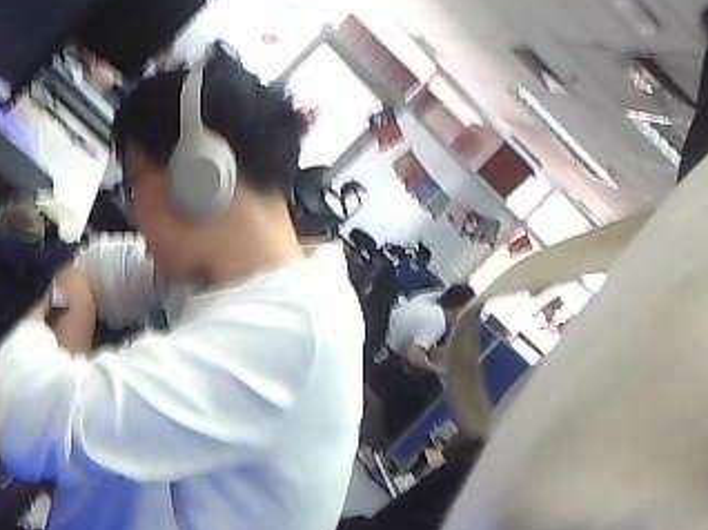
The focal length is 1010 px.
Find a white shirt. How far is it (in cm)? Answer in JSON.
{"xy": [197, 442], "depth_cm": 99.9}
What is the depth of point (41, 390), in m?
0.969
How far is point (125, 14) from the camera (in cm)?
294.3
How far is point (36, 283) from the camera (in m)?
0.729
